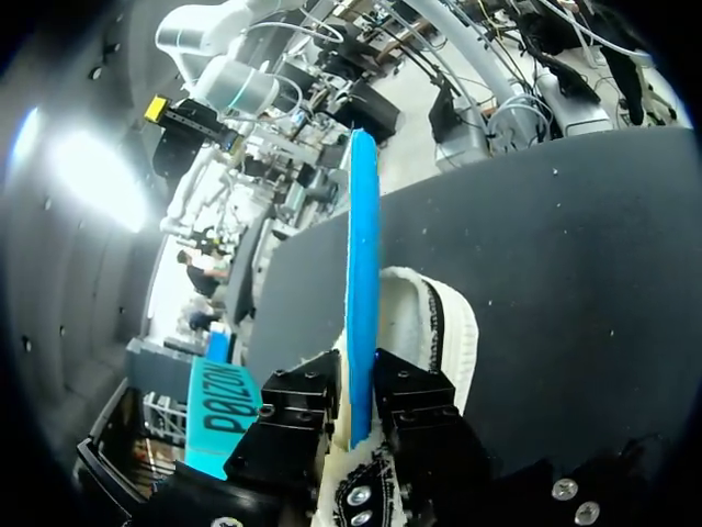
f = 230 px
What depth would a depth sensor at the camera report for point (x=399, y=249) in centimeters?
22 cm

Okay, how far behind point (x=428, y=342) does point (x=495, y=180) sit in centimeters?
5 cm

Tell me the distance between the camera and point (x=382, y=108). Use centimeters.
174 cm

Estimate how far point (x=261, y=88) lies from point (x=382, y=108) in the physical scene. Use centimeters.
185 cm

distance from camera to point (x=261, y=88) in centimeters?
33 cm

At what distance from the camera does point (x=397, y=174) appear in centimeters?
160 cm

What distance separates point (x=428, y=342) from point (x=495, y=180) in centimeters?
14 cm

How far is point (x=267, y=317) from me, looking through this camera in centimeters?
52 cm

